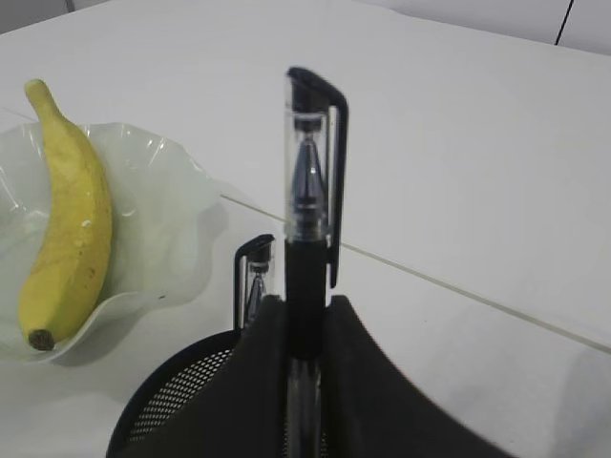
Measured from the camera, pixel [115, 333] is 11.2 inches away.
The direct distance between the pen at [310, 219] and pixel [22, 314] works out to 8.1 inches.
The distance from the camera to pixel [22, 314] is 9.5 inches.
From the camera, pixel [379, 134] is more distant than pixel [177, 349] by 8.2 inches.
